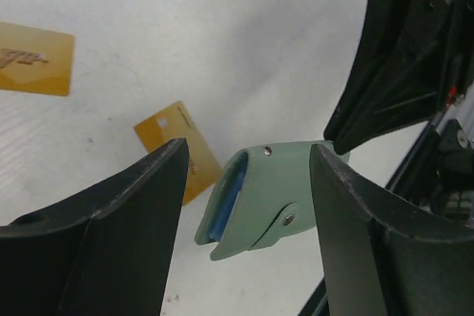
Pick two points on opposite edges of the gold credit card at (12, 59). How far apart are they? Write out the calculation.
Actual size ≈ 5.1 cm
Opposite edges: (9, 89), (16, 25)
Size in the image = √((16 - 9)² + (89 - 25)²) = 64 px
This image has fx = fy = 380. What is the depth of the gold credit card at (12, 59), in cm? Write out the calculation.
Distance from the camera = focal length × actual size / size in the image = 380 × 5.1 / 64 = 30.3 cm
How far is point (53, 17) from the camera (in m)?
0.310
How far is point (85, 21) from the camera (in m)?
0.324
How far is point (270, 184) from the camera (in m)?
0.223
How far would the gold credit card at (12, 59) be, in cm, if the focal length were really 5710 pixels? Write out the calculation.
Distance from the camera = focal length × actual size / size in the image = 5710 × 5.1 / 64 = 455.0 cm
